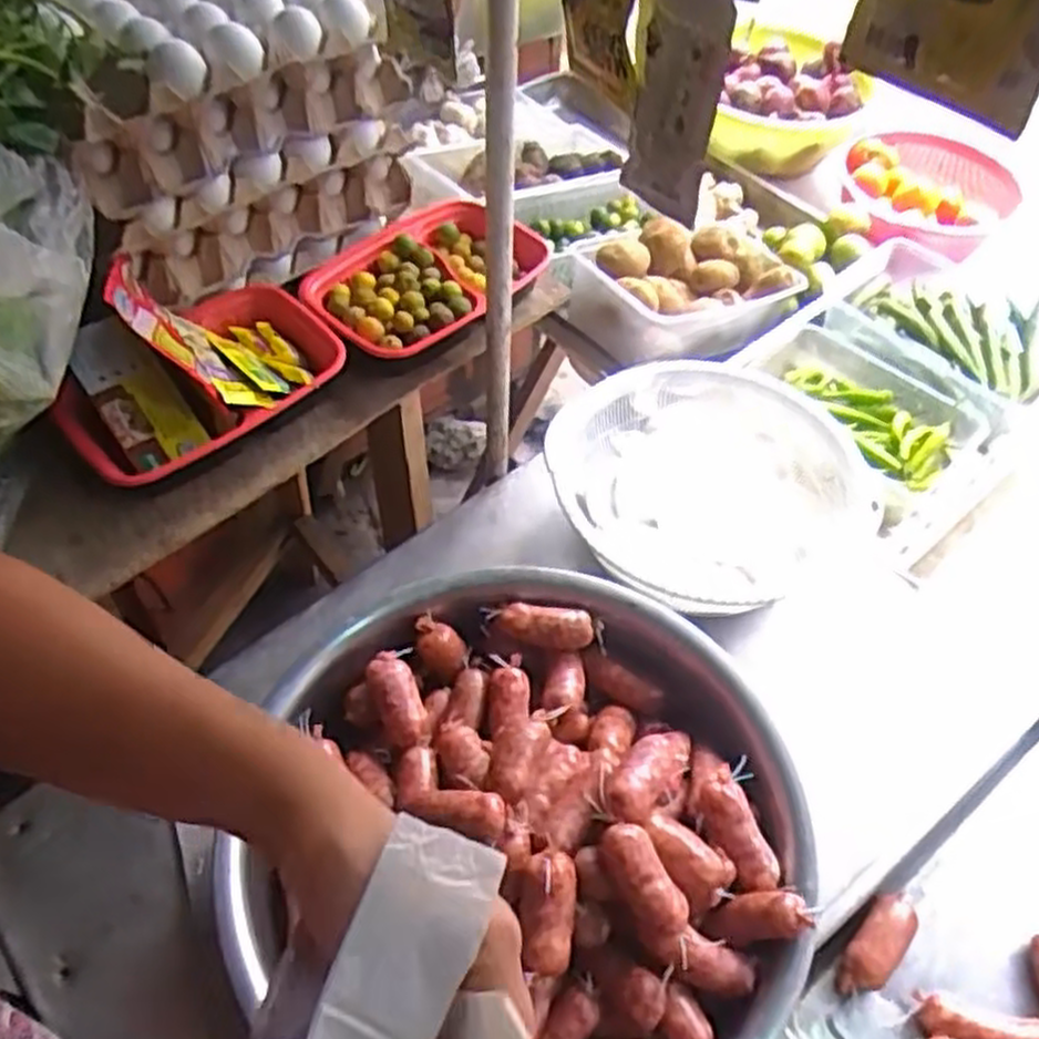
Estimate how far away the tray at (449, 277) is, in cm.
80.1
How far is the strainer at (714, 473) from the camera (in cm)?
81.1
